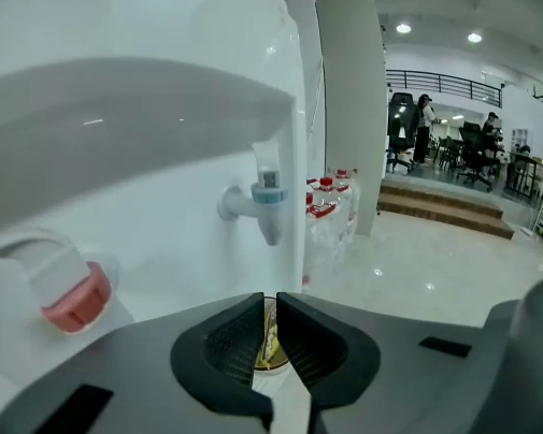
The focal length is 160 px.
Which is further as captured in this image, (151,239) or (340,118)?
(340,118)

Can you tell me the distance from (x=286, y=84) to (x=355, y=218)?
46.97 inches

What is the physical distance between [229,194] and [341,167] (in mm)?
1233

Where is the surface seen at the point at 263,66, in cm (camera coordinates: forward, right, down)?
(9.9, -0.6, -11.7)

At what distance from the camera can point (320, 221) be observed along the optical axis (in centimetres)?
57.5

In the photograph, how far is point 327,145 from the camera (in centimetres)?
116.4

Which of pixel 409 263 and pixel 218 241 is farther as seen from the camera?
pixel 409 263

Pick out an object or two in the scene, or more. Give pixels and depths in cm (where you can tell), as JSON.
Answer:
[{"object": "cup", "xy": [268, 356]}, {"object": "red tap", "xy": [77, 295]}, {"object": "blue tap", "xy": [268, 200], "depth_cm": 11.1}]

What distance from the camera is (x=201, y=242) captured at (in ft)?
0.42

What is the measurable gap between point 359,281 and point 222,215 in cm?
99.2

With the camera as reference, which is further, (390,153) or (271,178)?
(390,153)

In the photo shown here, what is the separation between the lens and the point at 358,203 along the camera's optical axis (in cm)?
109.1

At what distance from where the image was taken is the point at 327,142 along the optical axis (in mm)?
1156

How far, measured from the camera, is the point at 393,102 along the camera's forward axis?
1.95 metres

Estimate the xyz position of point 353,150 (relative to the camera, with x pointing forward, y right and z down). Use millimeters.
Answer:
(1077, 601, -486)

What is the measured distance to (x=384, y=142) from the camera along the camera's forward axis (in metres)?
0.94

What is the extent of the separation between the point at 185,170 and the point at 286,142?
0.366 feet

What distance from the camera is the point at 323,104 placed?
1046 mm
